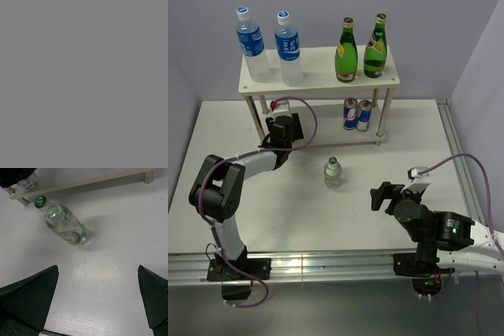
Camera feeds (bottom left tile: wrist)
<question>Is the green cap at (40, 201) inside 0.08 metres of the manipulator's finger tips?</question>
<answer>No</answer>
